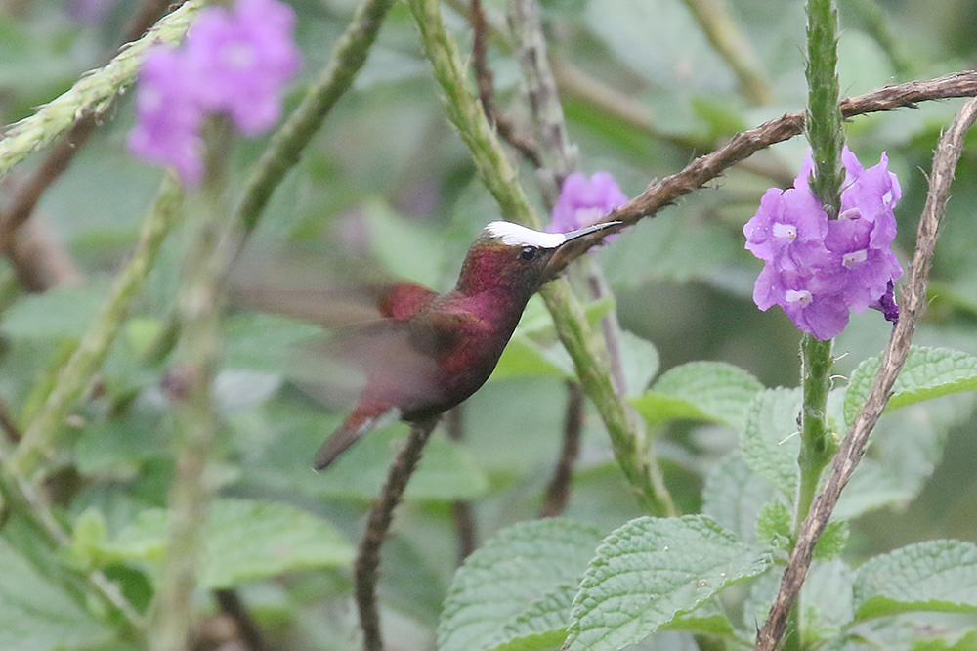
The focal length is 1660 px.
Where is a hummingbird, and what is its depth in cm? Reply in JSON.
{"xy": [444, 326], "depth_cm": 28.8}
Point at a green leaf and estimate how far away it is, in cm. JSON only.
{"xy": [239, 542], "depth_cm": 36.9}
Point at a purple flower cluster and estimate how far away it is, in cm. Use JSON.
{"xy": [828, 248], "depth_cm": 25.8}
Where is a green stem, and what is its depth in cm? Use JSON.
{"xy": [99, 333], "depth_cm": 36.2}
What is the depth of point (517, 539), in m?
0.321
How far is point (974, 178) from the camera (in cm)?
48.2
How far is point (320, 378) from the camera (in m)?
0.295
